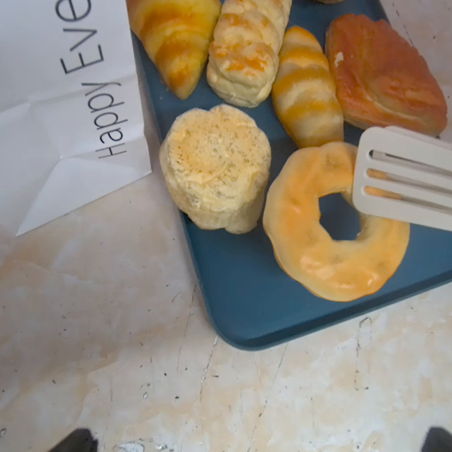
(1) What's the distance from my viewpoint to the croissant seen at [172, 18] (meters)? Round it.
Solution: 0.27 m
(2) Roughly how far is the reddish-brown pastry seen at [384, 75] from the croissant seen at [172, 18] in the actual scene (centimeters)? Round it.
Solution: 19 cm
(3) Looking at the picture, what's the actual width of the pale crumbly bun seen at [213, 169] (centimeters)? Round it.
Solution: 8 cm
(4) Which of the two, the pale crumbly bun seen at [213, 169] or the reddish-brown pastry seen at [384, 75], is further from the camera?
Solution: The reddish-brown pastry
